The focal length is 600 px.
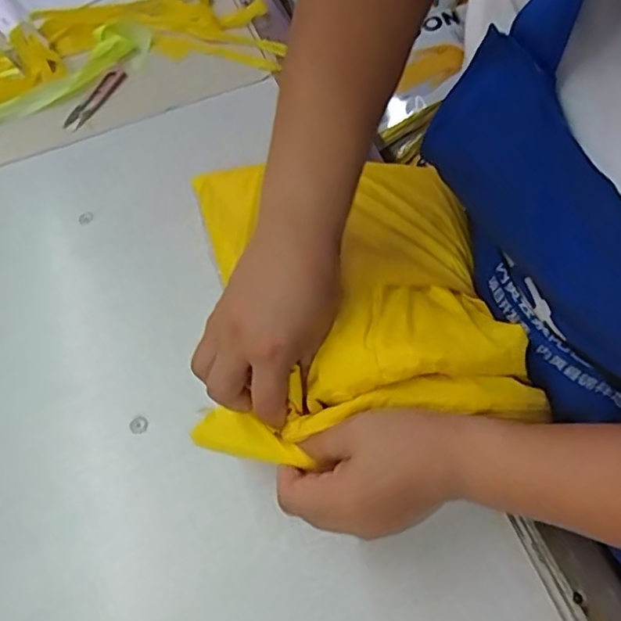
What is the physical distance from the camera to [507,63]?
23.0 cm

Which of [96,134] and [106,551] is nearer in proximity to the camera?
[106,551]

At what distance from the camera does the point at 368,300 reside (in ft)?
1.343

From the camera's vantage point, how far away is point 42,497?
0.484 meters

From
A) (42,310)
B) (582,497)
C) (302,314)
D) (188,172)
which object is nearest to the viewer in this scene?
(582,497)

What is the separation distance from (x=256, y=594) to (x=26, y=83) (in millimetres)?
648

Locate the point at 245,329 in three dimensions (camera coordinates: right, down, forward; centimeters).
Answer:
(-4.0, 1.2, 37.1)

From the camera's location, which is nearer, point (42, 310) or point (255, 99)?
point (42, 310)

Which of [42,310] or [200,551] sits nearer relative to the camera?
[200,551]

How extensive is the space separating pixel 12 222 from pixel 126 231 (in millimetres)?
126

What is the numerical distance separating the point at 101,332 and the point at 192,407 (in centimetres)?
12.7

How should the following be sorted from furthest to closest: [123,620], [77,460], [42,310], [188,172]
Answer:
[188,172] > [42,310] > [77,460] > [123,620]

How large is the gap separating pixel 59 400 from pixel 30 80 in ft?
1.426

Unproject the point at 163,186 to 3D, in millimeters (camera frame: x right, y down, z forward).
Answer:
(-156, -131, 639)

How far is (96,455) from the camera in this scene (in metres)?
0.496

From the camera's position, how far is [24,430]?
1.691ft

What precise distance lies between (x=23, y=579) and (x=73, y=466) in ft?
0.288

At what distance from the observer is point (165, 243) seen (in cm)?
60.7

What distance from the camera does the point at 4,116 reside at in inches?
28.09

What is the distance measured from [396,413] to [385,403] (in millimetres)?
17

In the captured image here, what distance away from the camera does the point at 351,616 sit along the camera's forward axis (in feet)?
1.389

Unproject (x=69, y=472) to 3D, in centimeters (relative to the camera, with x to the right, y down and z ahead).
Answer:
(-19.6, 13.2, 49.0)

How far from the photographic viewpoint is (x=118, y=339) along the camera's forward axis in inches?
21.94
